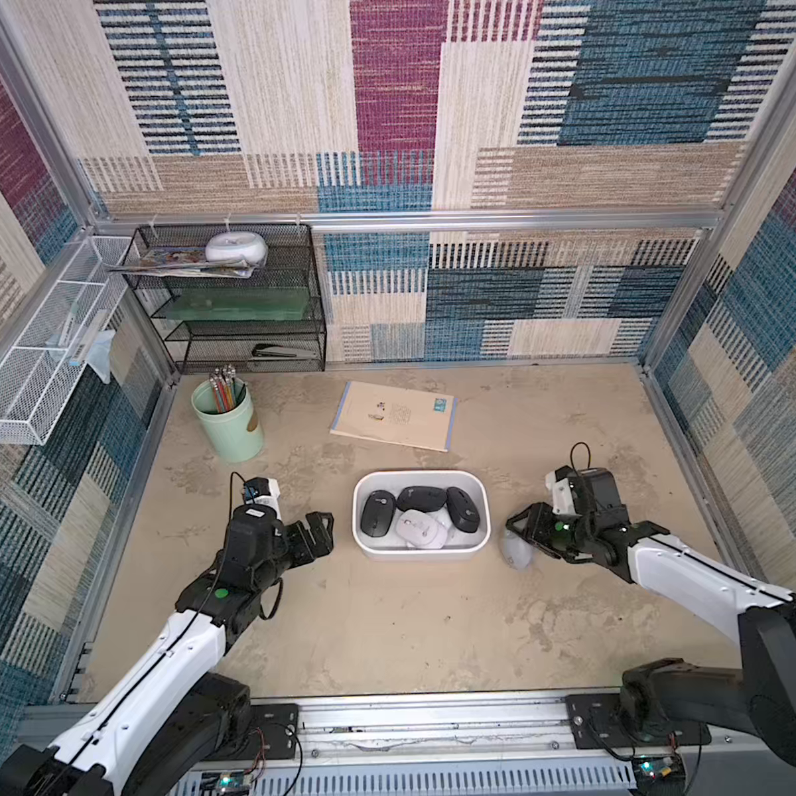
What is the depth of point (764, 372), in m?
0.89
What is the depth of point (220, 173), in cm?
89.2
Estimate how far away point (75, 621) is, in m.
0.90
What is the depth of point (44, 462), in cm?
82.7
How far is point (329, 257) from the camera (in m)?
1.05
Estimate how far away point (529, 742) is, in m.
0.74
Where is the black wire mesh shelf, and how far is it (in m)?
(267, 321), 0.950 m
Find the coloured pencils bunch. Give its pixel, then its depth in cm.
(227, 391), 97.5 cm
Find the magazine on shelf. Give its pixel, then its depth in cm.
(182, 261), 93.4 cm
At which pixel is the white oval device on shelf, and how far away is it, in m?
(251, 247), 0.894 m
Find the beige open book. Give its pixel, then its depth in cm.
(367, 411), 112.9 cm
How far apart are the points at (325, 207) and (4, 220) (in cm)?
50.6
